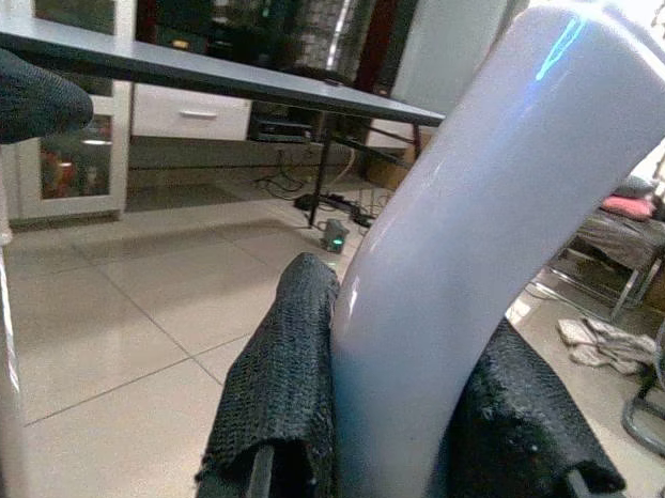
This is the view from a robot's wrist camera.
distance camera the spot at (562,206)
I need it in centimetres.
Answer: 6.0 cm
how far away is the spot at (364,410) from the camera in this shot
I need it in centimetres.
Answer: 6.3 cm
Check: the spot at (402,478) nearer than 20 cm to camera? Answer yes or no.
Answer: Yes
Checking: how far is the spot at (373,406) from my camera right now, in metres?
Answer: 0.062 m
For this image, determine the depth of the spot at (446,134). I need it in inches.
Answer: 2.6 in
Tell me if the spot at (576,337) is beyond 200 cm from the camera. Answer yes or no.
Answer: No
